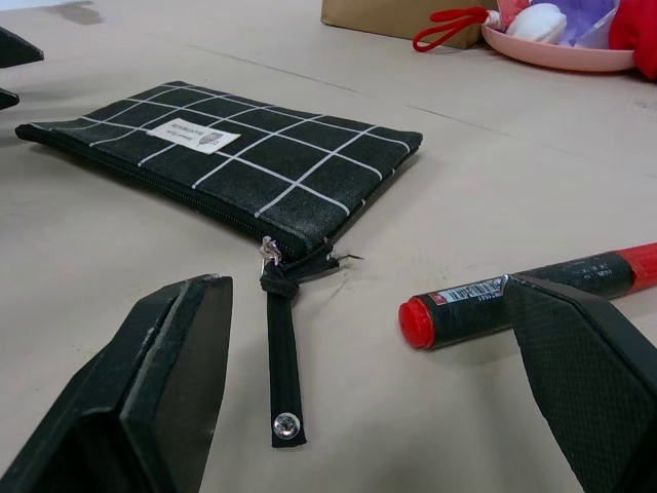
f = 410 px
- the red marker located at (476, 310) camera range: 13.8 cm.
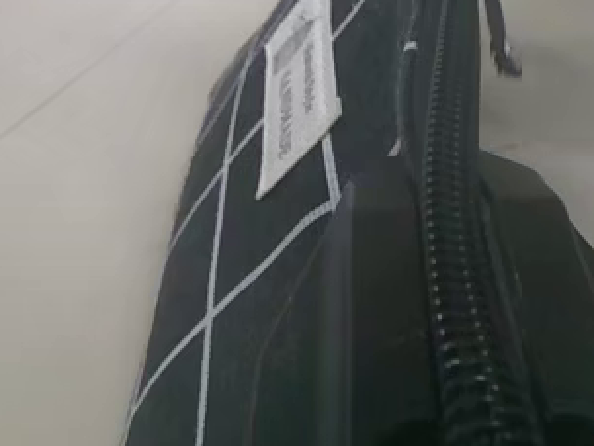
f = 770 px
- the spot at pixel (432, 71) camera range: 9.4 cm.
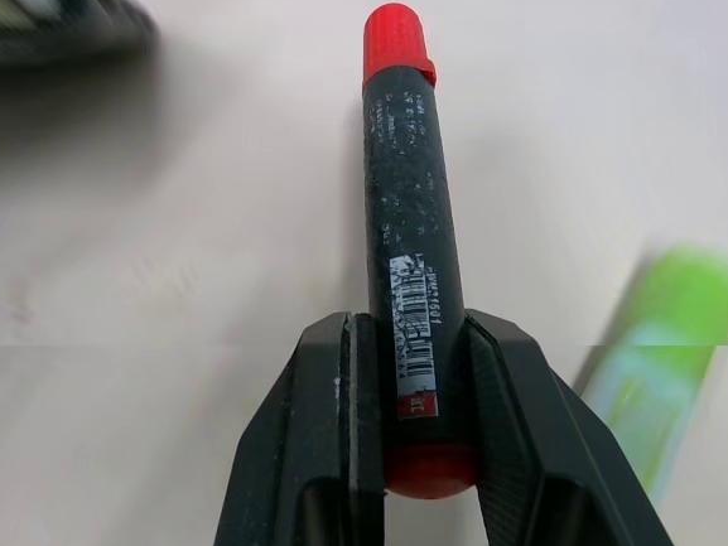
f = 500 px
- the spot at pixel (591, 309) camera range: 13.1 cm.
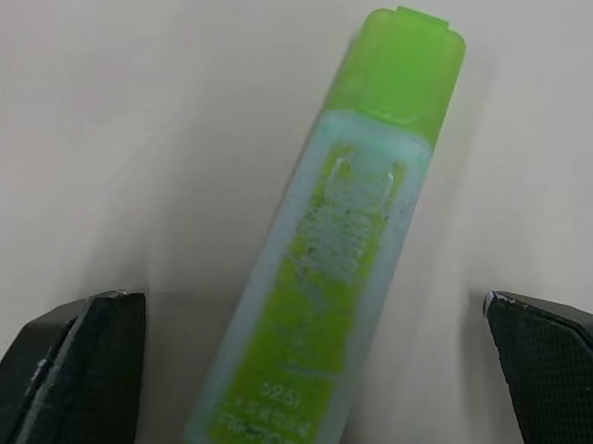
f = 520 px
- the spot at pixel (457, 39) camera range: 11.6 cm.
